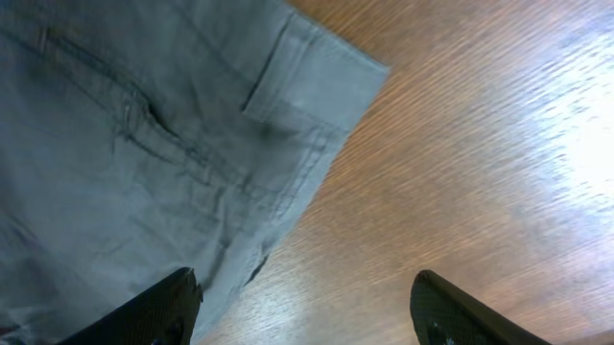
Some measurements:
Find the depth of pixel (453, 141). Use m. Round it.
0.18

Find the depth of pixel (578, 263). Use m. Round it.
0.19

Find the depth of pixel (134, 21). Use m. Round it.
0.18

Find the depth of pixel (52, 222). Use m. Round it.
0.26

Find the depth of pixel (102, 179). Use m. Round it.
0.23

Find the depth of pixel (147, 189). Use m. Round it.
0.21

